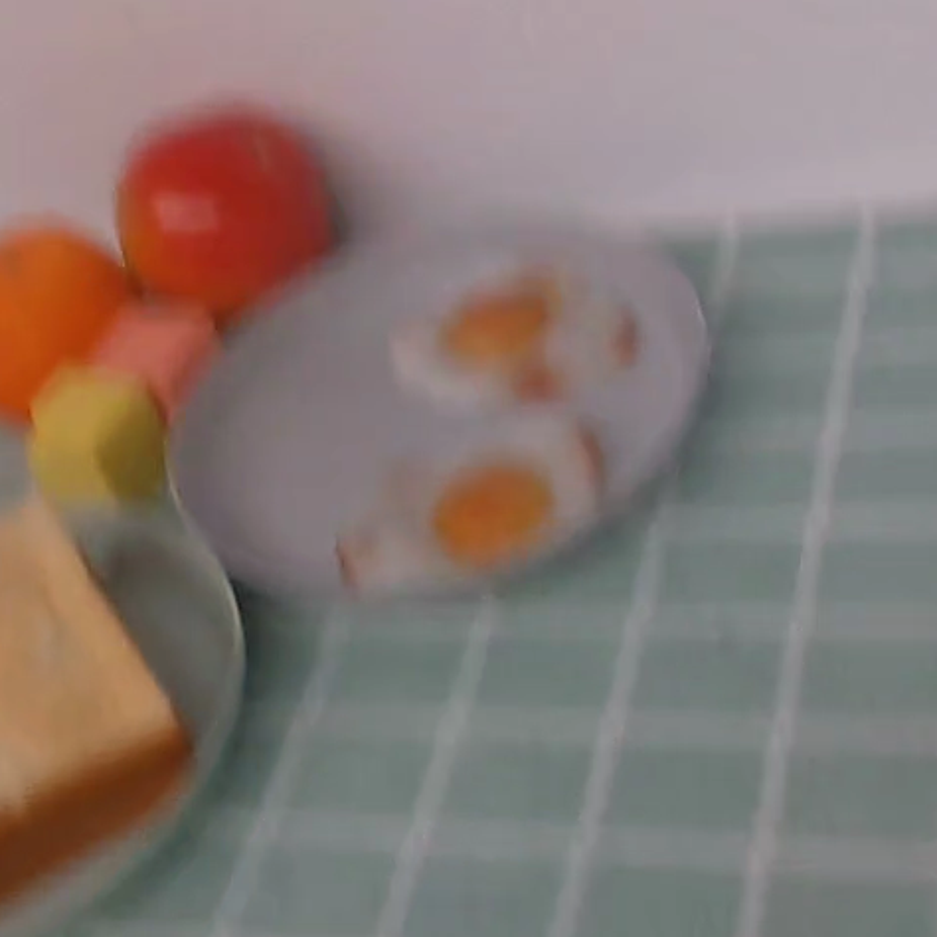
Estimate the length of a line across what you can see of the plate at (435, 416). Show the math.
Actual size ≈ 18.0 cm
Edges: (172, 447), (700, 383)
Size in pixels = √((700 - 172)² + (447 - 383)²) = 532 px
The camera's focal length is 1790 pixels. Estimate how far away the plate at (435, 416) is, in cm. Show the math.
Distance = focal length × actual size / size in pixels = 1790 × 18.0 / 532 = 60.6 cm
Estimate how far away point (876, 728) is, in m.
0.481
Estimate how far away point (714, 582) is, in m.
0.535
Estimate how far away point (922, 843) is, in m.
0.453
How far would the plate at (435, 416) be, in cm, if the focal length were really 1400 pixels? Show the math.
Distance = focal length × actual size / size in pixels = 1400 × 18.0 / 532 = 47.4 cm
